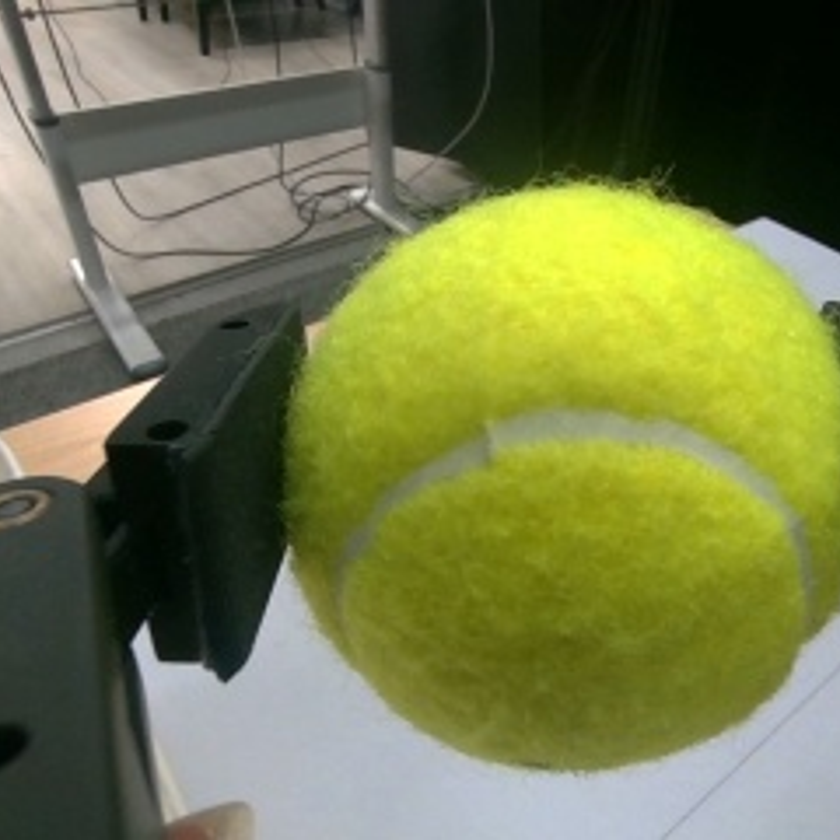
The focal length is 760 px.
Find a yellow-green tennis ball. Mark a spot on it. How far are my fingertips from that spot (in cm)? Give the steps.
Where the fingertips would meet: at (543, 386), depth: about 10.8 cm
Yellow-green tennis ball: at (575, 463), depth: about 7.3 cm
Forward = object depth - fingertip depth = 7.3 - 10.8 = -3.5 cm
Right of the fingertips: about 0.2 cm
Down from the fingertips: about 0.9 cm
Straight-line distance = sqrt(forward^2 + right^2 + down^2) = sqrt((-3.5)^2 + 0.2^2 + 0.9^2) = 3.6 cm
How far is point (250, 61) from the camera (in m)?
3.25
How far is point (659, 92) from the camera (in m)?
1.54
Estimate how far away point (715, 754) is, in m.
0.29
